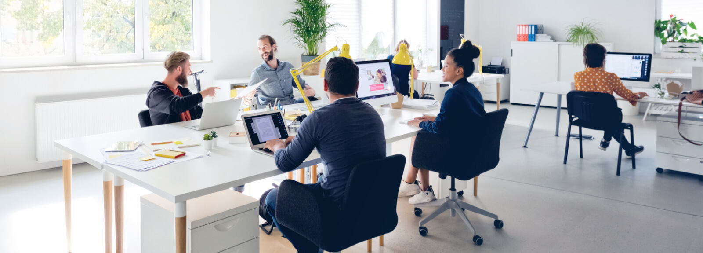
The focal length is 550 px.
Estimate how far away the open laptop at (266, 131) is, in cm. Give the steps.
Opposite edges: (261, 112), (273, 155)
Physical size: about 23.9 cm
Size in pixels = sqrt((273 - 261)^2 + (155 - 112)^2) = 45 px
Depth = focal length * physical size / size in pixels = 550 * 23.9 / 45 = 292.1 cm
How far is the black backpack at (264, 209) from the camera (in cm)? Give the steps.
Opposite edges: (267, 189), (267, 234)
Physical size: about 22.9 cm
Size in pixels = 234 - 189 = 45 px
Depth = focal length * physical size / size in pixels = 550 * 22.9 / 45 = 279.9 cm
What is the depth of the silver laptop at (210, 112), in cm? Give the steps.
Opposite edges: (186, 126), (236, 119)
Physical size: about 31.1 cm
Size in pixels = sqrt((236 - 186)^2 + (126 - 119)^2) = 50 px
Depth = focal length * physical size / size in pixels = 550 * 31.1 / 50 = 342.1 cm
